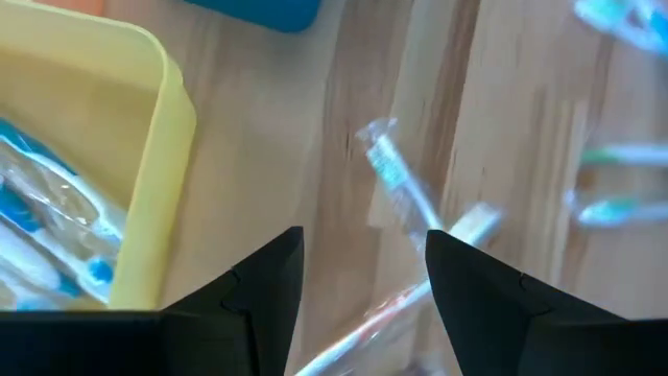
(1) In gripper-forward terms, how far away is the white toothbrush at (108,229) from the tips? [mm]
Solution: 67 mm
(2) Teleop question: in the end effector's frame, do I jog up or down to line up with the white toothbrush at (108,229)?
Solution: down
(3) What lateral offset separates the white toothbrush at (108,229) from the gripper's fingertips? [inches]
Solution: 5.3 in left
